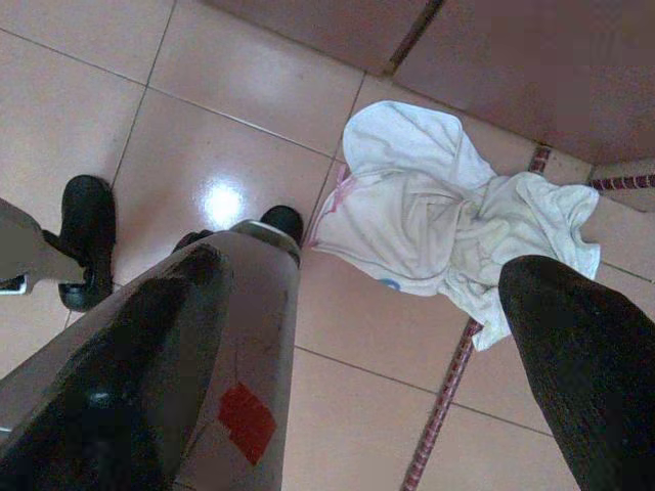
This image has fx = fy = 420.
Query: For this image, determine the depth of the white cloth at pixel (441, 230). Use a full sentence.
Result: The depth of the white cloth at pixel (441, 230) is 0.640 m.
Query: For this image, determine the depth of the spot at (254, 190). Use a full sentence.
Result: The depth of the spot at (254, 190) is 0.640 m.
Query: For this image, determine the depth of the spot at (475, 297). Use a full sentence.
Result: The depth of the spot at (475, 297) is 0.667 m.
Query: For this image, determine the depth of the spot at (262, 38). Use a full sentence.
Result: The depth of the spot at (262, 38) is 0.618 m.
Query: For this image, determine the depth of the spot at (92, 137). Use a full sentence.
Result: The depth of the spot at (92, 137) is 0.615 m.
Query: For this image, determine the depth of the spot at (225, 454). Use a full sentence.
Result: The depth of the spot at (225, 454) is 0.092 m.
